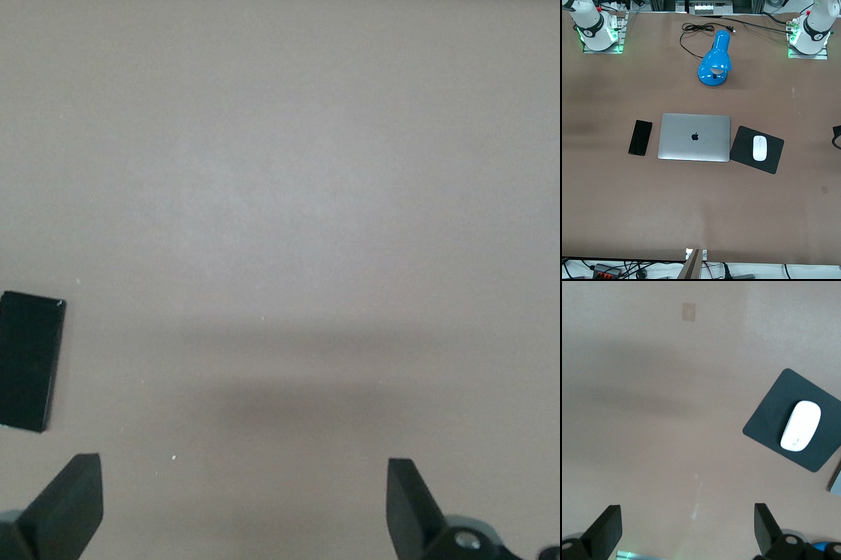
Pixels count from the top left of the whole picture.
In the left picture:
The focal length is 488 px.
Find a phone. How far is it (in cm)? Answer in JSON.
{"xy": [23, 361], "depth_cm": 55.3}
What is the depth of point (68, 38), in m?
0.535
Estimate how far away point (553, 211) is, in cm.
55.2
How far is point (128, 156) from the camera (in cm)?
54.5
